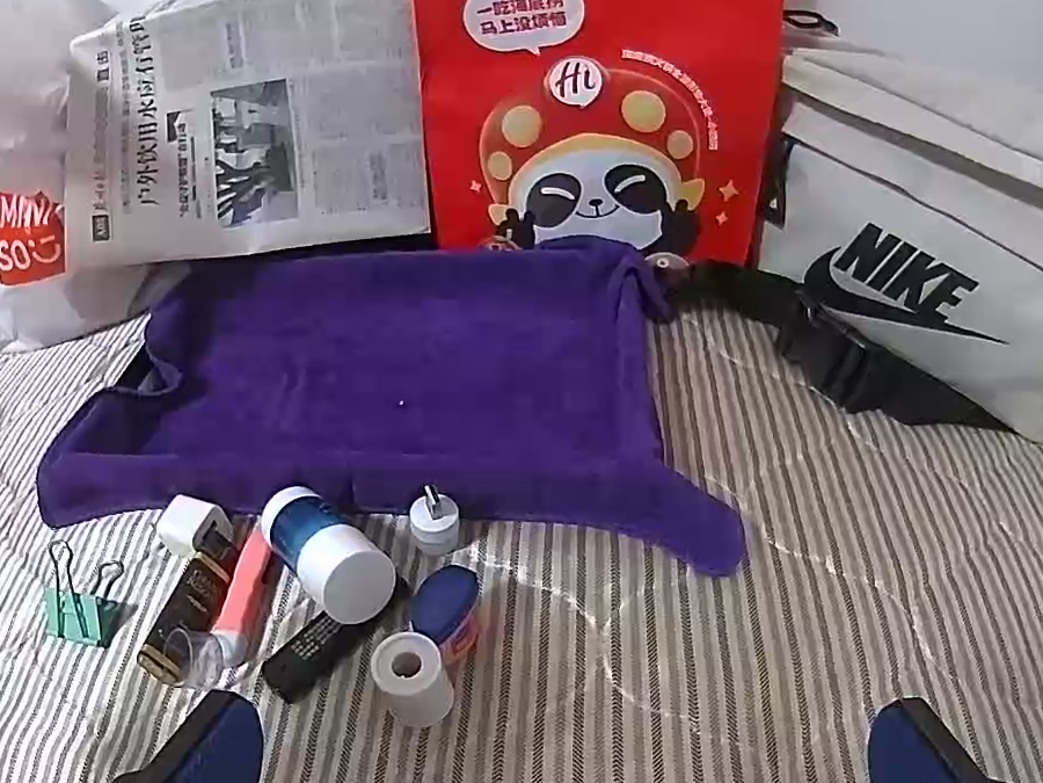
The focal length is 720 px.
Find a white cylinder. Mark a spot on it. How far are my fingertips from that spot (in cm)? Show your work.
Where the fingertips would meet: pixel (572, 689), depth ~ 12.9 cm
White cylinder: pixel (413, 681), depth ~ 26.6 cm
Forward = object depth - fingertip depth = 26.6 - 12.9 = 13.7 cm
Right of the fingertips ~ -6.1 cm
Down from the fingertips ~ 3.6 cm
Total distance = sqrt(forward**2 + right**2 + down**2) = sqrt(13.7**2 + (-6.1)**2 + 3.6**2) = 15.4 cm
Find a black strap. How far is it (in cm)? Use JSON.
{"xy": [863, 378], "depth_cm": 39.9}
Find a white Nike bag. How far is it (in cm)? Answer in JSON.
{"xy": [972, 226], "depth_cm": 35.0}
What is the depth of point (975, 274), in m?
0.360
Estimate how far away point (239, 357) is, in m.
0.450
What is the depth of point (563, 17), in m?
0.370
